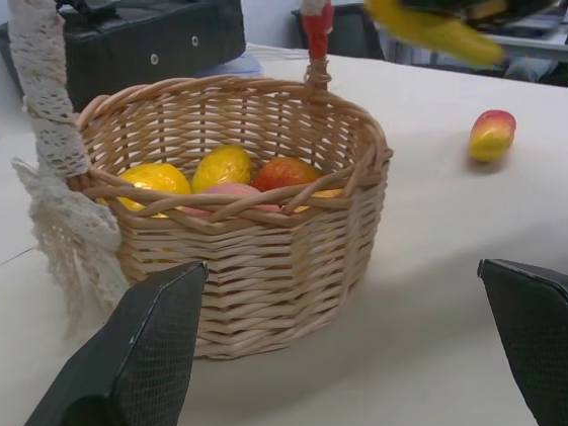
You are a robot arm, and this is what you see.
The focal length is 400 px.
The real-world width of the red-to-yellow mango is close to 0.044 metres.
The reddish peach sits 0.316 metres from the camera.
